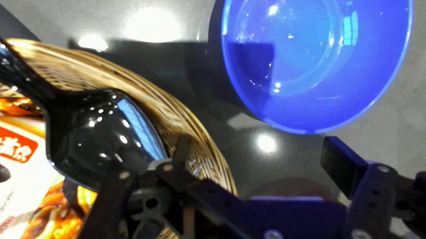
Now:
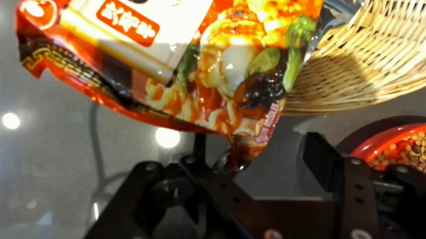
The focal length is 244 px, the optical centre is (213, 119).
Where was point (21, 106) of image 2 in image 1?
out of view
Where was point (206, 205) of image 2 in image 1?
on the gripper
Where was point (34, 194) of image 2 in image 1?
out of view
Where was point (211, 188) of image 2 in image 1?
on the gripper
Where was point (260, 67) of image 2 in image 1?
out of view
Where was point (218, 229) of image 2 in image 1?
on the gripper
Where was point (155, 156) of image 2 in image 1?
out of view
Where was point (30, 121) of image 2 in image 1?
out of view
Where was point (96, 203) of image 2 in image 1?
out of view
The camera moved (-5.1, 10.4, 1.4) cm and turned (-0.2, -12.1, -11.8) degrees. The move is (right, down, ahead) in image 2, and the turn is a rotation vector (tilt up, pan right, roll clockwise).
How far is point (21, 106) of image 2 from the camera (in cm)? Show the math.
Match in image 1: out of view, so can't triangulate
Estimated depth: about 23.0 cm
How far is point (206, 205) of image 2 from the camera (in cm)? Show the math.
Match in image 1: it moves with the camera, so can't triangulate
Estimated depth: about 9.7 cm
